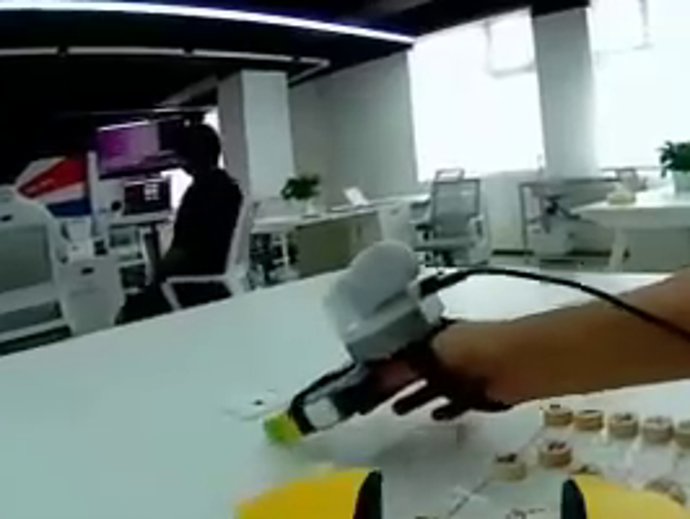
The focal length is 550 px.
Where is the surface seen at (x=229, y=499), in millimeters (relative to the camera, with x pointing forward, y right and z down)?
(392, -96, 184)

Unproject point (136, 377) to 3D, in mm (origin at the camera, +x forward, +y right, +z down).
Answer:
(710, -293, 162)

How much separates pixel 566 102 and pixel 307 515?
17.041ft

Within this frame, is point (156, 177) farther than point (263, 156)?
No

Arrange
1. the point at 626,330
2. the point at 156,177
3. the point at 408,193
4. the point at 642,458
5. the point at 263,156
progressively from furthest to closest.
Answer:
1. the point at 263,156
2. the point at 408,193
3. the point at 156,177
4. the point at 642,458
5. the point at 626,330

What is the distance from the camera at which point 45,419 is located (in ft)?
1.871

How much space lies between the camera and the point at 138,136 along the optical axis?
10.254 ft

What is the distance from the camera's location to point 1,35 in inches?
158.04

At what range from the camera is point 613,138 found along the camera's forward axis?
4360 mm

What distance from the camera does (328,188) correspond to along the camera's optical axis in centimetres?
697.1

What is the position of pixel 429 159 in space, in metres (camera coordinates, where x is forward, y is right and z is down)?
(5.887, 0.911, -1.090)

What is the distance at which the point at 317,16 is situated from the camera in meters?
4.910

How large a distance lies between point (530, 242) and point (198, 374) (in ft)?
15.052

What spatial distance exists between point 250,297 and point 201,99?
260.62 inches

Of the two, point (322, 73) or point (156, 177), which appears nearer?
point (156, 177)

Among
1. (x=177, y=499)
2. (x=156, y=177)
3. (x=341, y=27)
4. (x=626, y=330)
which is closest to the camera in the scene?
(x=626, y=330)

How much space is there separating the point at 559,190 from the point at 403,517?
477.8cm

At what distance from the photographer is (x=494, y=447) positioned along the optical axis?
0.416 m

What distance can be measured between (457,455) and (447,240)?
4255mm

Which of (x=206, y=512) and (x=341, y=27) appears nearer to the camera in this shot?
(x=206, y=512)

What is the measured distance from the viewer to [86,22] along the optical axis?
442.7cm

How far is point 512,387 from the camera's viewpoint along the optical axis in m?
0.354

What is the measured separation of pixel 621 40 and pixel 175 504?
5.042 metres
